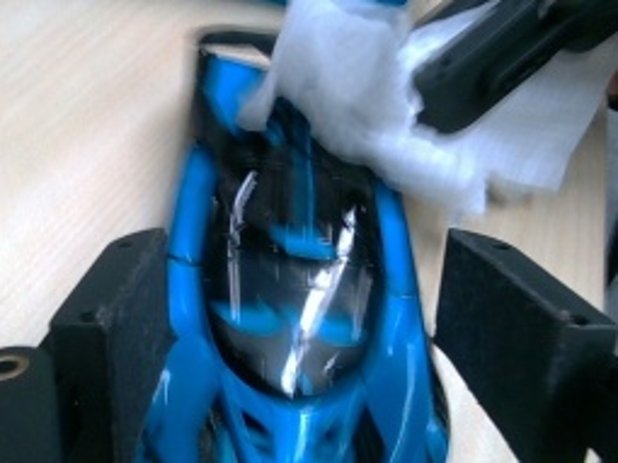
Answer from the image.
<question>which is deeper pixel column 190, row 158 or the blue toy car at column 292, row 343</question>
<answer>The more distant is pixel column 190, row 158.</answer>
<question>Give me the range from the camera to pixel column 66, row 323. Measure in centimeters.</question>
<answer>The camera is 6.0 centimeters from pixel column 66, row 323.</answer>
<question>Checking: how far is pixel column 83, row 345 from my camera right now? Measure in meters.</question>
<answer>The camera is 0.061 meters from pixel column 83, row 345.</answer>
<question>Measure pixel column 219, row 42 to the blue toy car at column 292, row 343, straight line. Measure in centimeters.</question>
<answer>Best guess: 9.7 centimeters.</answer>
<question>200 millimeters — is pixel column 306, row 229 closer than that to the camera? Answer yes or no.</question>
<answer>yes</answer>
